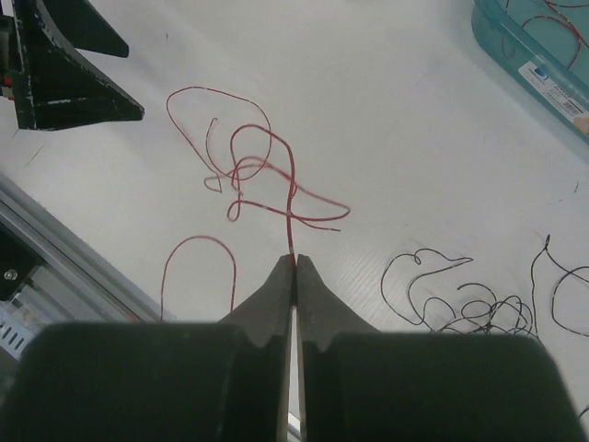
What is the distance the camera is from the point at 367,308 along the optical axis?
422 mm

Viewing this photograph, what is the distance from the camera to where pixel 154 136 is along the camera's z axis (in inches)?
17.67

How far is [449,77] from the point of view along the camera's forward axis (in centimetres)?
43.2

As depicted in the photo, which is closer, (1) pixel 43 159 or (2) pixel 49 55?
(2) pixel 49 55

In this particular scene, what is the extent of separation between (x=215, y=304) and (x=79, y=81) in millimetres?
272

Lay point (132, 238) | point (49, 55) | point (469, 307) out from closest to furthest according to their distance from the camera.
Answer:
point (49, 55)
point (469, 307)
point (132, 238)

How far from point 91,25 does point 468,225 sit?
0.439 m

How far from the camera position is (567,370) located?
0.405m

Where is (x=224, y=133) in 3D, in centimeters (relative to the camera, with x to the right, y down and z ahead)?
(-8.9, -11.5, 44.4)

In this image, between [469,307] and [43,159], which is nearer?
[469,307]

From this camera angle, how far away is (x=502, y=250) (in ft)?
1.366

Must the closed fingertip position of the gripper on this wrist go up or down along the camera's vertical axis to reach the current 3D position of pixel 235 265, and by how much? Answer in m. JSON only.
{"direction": "down", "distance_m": 0.030}

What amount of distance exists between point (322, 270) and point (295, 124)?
0.179 m

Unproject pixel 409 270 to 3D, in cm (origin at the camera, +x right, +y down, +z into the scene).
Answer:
(13.3, 5.2, 42.1)

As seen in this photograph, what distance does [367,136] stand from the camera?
43.3 centimetres

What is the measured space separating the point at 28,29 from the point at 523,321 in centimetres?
52.1

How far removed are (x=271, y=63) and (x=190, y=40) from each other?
0.110m

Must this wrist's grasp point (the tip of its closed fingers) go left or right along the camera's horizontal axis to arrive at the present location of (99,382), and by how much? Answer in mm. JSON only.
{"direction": "left", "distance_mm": 16}

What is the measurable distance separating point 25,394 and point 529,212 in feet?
1.603

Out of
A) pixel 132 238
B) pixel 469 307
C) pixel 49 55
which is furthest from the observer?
pixel 132 238

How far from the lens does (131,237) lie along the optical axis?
1.454 ft

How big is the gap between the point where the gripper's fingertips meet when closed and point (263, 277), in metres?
0.288

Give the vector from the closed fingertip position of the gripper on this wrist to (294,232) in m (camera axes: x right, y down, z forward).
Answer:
(0.001, -0.010, 0.282)

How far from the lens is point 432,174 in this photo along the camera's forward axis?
426 millimetres

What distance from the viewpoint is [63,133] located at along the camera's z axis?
45.7 cm

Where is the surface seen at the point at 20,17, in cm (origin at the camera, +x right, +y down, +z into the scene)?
(-16.4, -12.4, 21.2)
